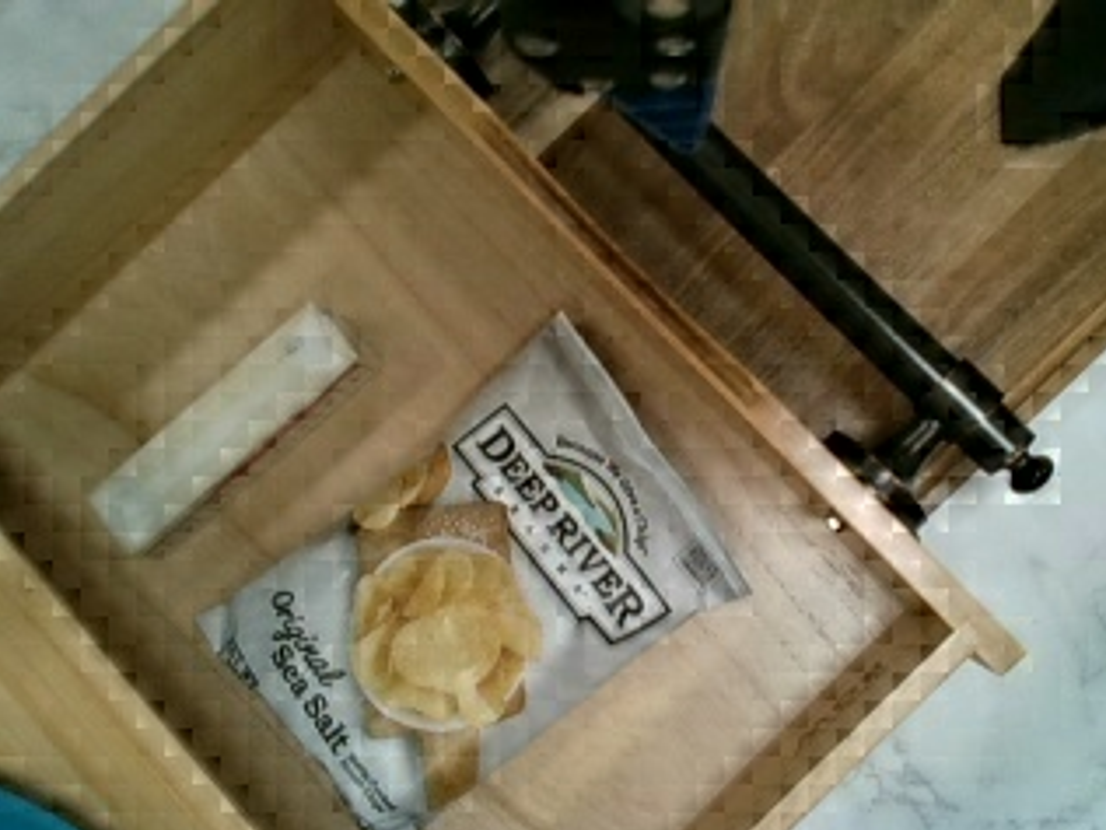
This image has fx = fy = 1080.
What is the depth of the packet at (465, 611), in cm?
39.5
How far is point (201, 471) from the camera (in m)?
0.416
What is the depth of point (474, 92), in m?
0.368
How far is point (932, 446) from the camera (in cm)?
37.4
